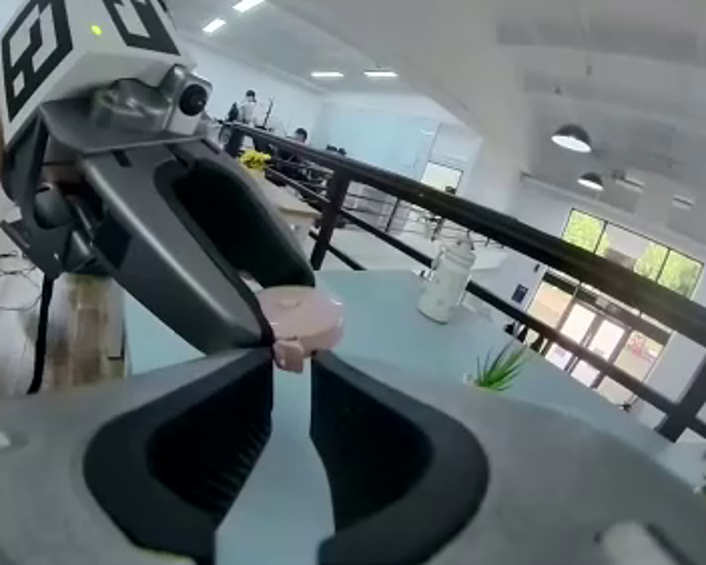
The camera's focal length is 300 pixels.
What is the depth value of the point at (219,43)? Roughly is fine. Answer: 415 centimeters
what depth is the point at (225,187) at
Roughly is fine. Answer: 15 centimeters
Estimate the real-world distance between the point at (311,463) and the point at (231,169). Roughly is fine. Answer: 28 centimeters
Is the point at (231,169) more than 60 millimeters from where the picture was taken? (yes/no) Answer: Yes
